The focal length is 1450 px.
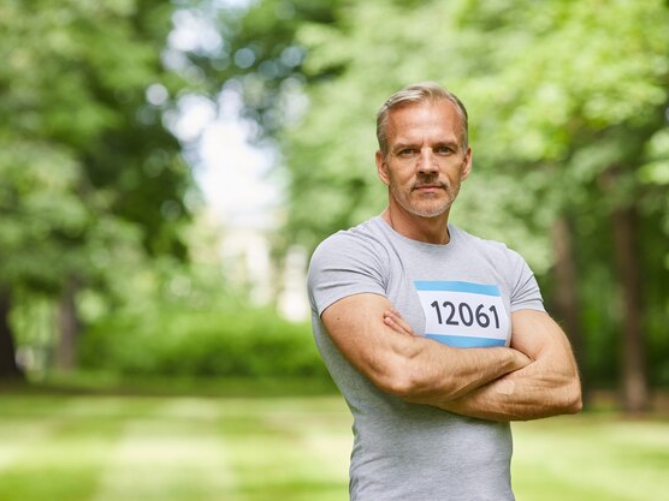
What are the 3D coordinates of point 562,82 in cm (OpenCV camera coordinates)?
(283, -209, 1802)

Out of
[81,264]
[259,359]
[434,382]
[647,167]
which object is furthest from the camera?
[259,359]

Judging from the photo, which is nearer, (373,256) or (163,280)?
(373,256)

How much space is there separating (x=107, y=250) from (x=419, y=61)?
29.1ft

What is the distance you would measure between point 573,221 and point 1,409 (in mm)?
11954

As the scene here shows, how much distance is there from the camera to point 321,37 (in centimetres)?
2852

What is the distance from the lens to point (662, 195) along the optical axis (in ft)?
79.3

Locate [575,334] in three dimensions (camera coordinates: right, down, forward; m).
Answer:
(4.60, 1.61, 27.66)

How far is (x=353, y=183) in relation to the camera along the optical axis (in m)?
29.5

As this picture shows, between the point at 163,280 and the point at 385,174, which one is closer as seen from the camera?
the point at 385,174

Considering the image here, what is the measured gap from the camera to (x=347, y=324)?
3.51 m

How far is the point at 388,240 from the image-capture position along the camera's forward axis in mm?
3648

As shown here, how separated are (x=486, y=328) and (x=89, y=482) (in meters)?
10.9

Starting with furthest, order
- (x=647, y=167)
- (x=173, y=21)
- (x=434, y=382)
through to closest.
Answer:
(x=173, y=21), (x=647, y=167), (x=434, y=382)

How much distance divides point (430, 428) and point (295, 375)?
40243mm

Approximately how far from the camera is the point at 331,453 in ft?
58.2

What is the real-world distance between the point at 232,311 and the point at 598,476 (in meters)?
29.8

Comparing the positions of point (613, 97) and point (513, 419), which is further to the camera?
point (613, 97)

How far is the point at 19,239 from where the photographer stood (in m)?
27.1

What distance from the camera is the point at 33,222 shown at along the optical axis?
27.7 meters

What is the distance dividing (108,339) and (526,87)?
26.8 m

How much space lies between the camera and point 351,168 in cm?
2731

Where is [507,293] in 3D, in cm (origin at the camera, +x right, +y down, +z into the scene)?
(45, 11, 378)
